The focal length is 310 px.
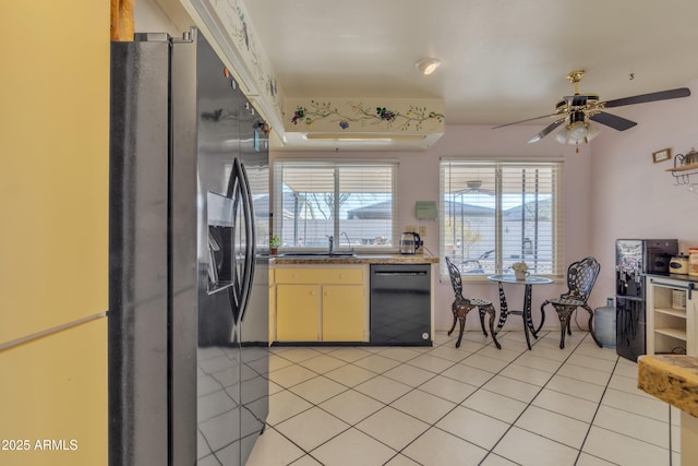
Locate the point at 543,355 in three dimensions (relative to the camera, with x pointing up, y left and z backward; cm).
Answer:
(-125, -199, -320)

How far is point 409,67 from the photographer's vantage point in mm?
2674

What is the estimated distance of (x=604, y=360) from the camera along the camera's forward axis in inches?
121

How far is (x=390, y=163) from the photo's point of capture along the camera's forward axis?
13.4 feet

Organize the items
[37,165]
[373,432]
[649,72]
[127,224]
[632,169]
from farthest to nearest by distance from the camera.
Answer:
[632,169] > [649,72] > [373,432] > [127,224] > [37,165]

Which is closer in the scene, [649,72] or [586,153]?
[649,72]

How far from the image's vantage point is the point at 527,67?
2654mm

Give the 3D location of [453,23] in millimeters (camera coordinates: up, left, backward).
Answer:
(1410, -701, -2104)

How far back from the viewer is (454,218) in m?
4.10

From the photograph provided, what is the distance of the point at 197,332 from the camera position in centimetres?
104

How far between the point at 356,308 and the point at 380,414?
4.29 ft

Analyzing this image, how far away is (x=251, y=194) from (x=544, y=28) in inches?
89.4

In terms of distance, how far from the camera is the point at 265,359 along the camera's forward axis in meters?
1.87

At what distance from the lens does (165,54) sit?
3.20 feet

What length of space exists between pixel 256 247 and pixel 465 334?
3.17 meters

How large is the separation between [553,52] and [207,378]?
10.3ft

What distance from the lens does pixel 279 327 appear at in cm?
337

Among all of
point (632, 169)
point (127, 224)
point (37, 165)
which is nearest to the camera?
point (37, 165)

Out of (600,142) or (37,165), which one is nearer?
(37,165)

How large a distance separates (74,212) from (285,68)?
2448 millimetres

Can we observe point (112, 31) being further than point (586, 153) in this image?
No

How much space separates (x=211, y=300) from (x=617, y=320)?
3967 millimetres

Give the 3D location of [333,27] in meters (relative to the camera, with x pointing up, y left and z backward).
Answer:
(1.41, 0.11, -2.15)
